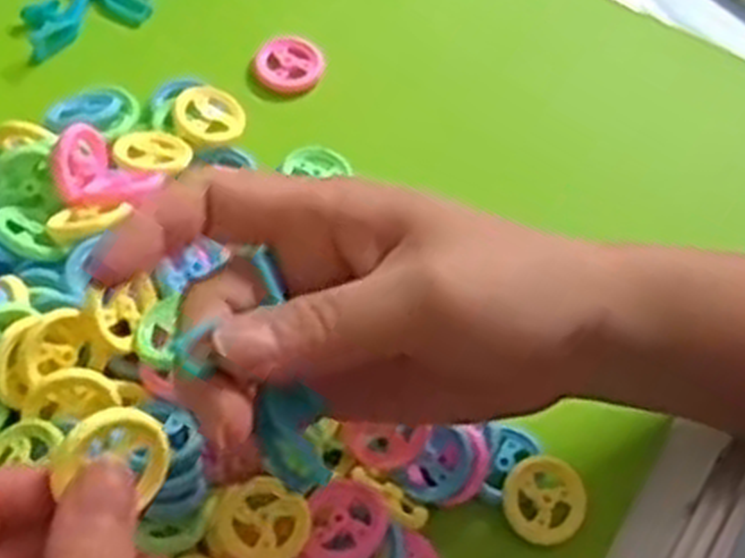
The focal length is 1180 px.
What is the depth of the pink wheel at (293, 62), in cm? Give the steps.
Opposite edges: (251, 66), (326, 66)
Physical size ≈ 3.3 cm
Apparent size = 326 − 251 = 75 px
Depth = focal length × physical size / apparent size = 1180 × 3.3 / 75 = 51.9 cm
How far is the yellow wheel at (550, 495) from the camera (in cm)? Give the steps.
Opposite edges: (544, 455), (544, 547)
Physical size ≈ 3.2 cm
Apparent size = 547 − 455 = 92 px
Depth = focal length × physical size / apparent size = 1180 × 3.2 / 92 = 41.0 cm
